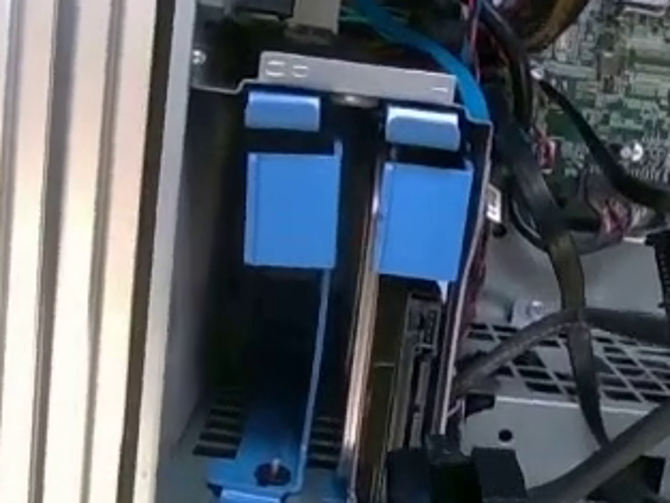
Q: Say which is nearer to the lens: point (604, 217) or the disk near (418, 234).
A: The disk near (418, 234) is in front.
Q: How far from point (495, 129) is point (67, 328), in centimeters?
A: That's roughly 21.6 cm.
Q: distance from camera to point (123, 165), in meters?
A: I'd estimate 0.351 m.
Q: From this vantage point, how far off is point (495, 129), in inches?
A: Roughly 9.2 in.
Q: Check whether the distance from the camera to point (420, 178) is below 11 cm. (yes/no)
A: No.
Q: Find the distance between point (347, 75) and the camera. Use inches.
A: Depth: 7.4 in.
